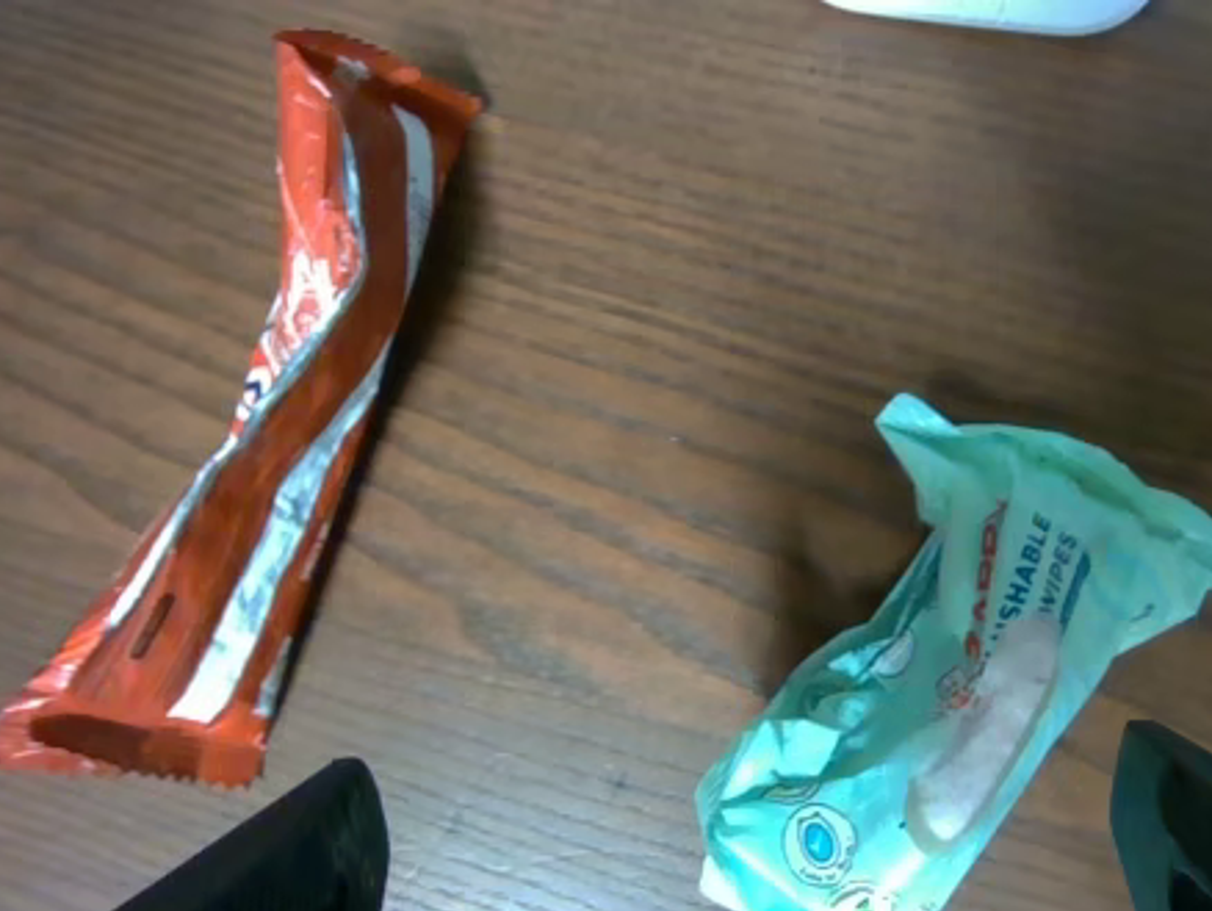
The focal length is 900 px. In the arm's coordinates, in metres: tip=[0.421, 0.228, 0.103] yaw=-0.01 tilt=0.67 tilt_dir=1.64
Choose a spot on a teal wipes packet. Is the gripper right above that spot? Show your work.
Teal wipes packet: pixel (856, 798)
Spot straight below the gripper: (745, 780)
Gap right in the picture: about 0.020 m
Gap up in the picture: about -0.004 m
Picture right, in the arm's axes = (cos(yaw), sin(yaw)) = (cos(-0.01), sin(-0.01)) = (1.000, -0.010)
Picture up, in the arm's axes = (-sin(yaw), cos(yaw)) = (0.010, 1.000)
Move = gap right * picture right + gap up * picture up = 0.020 * (1.000, -0.010) + (-0.004) * (0.010, 1.000) = (0.020, -0.004) m
Target = tip + move = (0.421, 0.228) + (0.020, -0.004) = (0.441, 0.224) m
Length of the move = sqrt(0.020^2 + (-0.004)^2) = 0.02040 m
Lined up (within 0.02 m)? 0.02040 >= 0.02, so no
